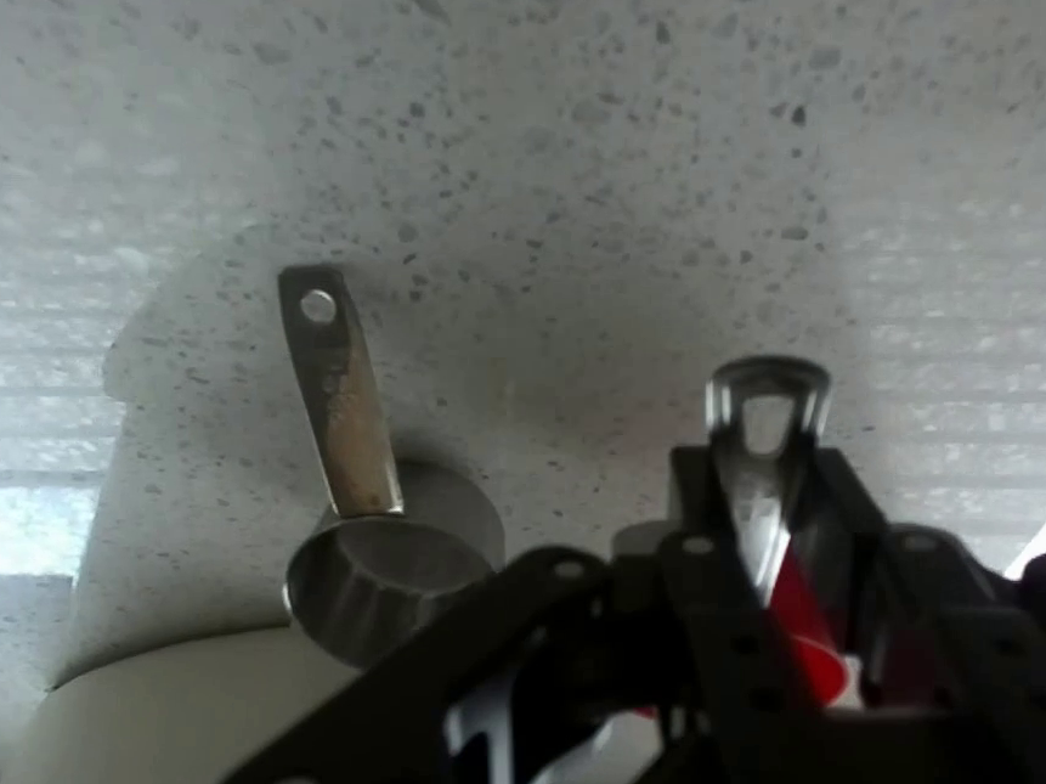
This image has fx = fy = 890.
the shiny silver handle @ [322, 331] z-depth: 8 in
